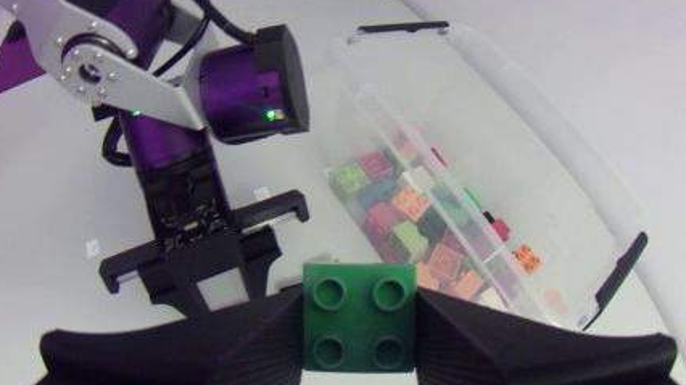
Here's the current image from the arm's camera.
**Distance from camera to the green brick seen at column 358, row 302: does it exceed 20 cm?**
no

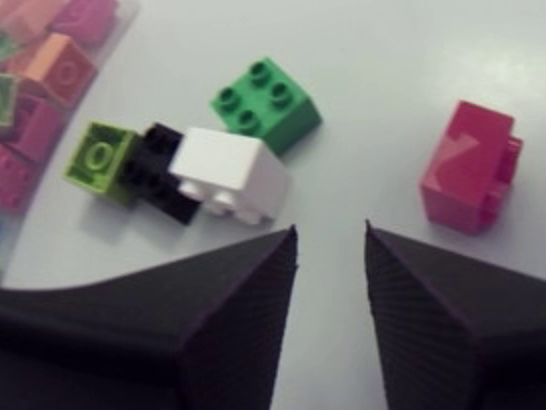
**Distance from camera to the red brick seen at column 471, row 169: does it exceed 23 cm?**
no

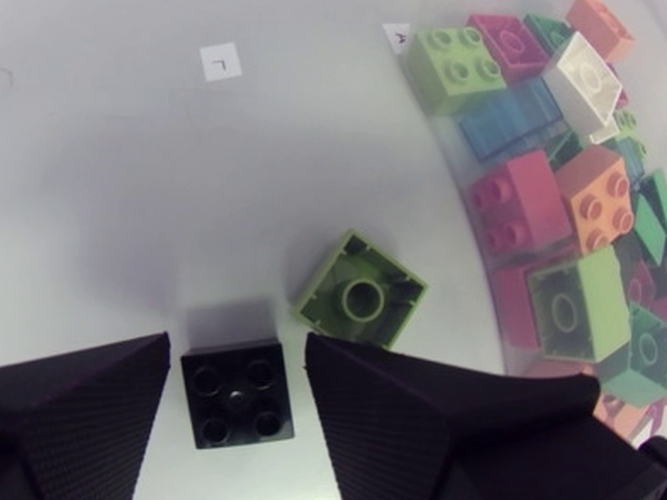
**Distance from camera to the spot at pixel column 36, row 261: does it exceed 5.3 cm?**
yes

